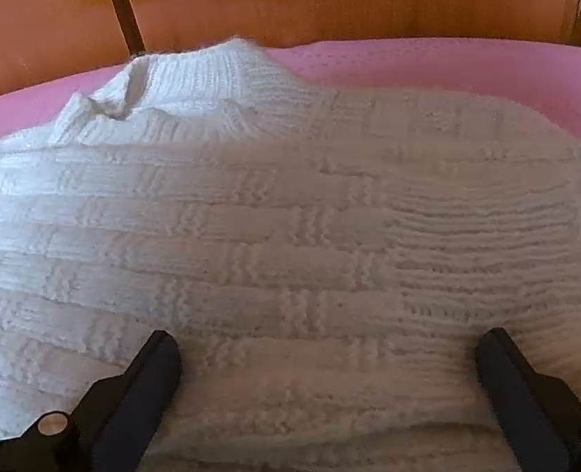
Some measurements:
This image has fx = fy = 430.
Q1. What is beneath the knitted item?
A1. A pink surface

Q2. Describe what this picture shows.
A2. Two dark gripper fingers press into a cream or pale grey knitted sweater lying on a pink surface, with brown wood-like panels behind it.

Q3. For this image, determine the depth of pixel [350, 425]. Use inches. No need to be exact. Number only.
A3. 4

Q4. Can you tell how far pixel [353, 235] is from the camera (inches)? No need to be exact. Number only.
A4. 5

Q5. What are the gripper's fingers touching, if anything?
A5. A pale knitted garment

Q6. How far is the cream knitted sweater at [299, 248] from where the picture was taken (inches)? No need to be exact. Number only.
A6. 5

